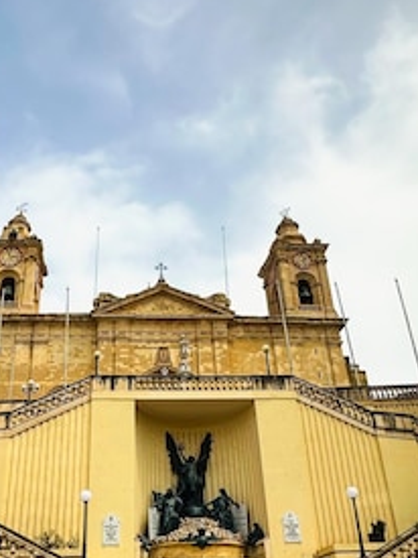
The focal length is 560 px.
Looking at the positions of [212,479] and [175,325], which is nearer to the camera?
[212,479]

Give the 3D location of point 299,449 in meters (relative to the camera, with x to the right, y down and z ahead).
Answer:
(3.74, 7.25, 23.11)

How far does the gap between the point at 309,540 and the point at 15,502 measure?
11560 mm

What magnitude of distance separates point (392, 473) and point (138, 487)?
10.8 m

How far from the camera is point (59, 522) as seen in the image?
20.3m

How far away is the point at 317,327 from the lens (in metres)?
41.0

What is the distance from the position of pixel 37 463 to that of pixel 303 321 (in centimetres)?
2408

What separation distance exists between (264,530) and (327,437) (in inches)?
195

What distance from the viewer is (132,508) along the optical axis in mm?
20549

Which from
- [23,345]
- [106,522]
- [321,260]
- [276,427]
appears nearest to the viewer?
[106,522]

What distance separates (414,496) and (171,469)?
34.8 feet

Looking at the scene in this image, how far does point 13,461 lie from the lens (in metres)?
21.2

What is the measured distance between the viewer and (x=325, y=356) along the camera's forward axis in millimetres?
39848

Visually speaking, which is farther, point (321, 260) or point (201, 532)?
point (321, 260)

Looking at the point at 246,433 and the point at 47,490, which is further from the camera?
the point at 246,433

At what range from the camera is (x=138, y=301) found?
132ft

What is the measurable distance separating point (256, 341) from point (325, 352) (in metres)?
4.83

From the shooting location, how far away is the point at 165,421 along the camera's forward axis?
25999 millimetres

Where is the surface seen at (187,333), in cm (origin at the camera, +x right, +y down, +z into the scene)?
(-155, 404, 3878)

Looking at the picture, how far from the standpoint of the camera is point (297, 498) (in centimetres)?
2179

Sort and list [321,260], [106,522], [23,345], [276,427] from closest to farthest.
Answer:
[106,522], [276,427], [23,345], [321,260]

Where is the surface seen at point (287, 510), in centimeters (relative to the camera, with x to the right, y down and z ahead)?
(308, 923, 2146)

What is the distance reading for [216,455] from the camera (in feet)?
84.6
